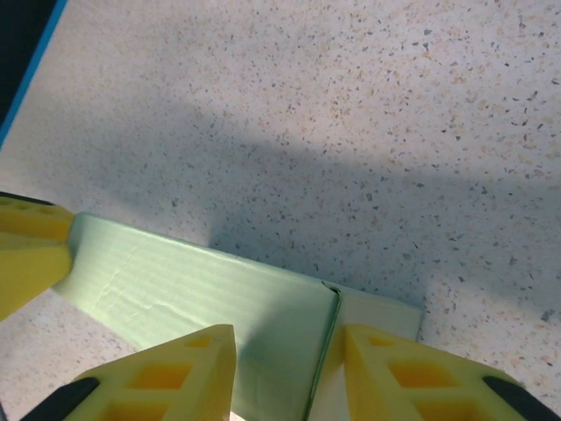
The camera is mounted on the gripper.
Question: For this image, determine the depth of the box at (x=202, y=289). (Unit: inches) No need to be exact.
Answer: 4 in

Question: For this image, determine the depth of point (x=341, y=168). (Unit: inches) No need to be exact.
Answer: 8 in

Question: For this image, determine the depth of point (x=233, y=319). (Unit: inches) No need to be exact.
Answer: 4 in

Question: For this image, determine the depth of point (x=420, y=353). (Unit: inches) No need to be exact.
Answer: 3 in

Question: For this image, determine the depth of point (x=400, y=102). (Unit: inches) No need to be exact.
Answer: 8 in

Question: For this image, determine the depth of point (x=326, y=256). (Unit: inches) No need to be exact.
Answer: 8 in

